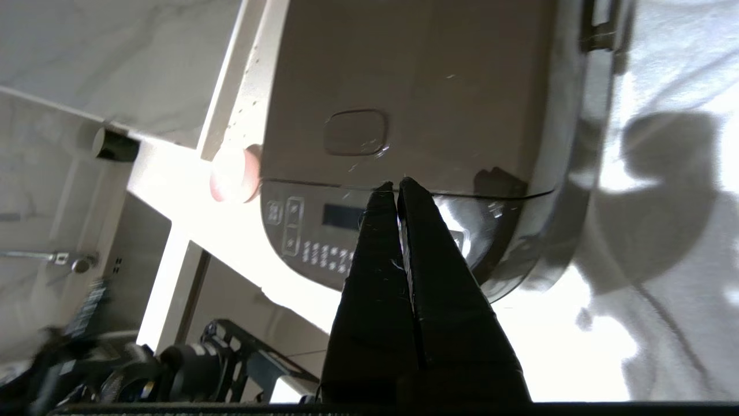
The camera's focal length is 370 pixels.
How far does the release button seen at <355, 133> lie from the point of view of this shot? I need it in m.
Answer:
Depth: 0.268 m.
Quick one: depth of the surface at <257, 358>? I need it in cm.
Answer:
About 56.2 cm.
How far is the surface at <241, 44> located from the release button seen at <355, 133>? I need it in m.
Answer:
It's about 0.645 m.
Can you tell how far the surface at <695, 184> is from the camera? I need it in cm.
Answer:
I'd say 29.2 cm.
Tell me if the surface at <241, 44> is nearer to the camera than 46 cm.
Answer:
no
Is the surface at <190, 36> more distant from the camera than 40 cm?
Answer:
yes
